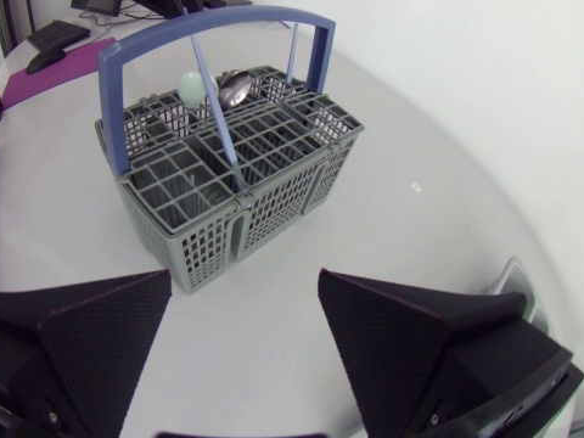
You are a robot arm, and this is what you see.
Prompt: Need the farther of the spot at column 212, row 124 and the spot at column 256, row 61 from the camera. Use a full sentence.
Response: In terms of distance to the camera, between the spot at column 212, row 124 and the spot at column 256, row 61 the larger belongs to the spot at column 256, row 61.

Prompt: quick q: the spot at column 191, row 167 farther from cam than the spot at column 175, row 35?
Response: yes

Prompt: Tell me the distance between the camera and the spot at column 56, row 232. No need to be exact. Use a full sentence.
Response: The spot at column 56, row 232 sits 23 centimeters from the camera.

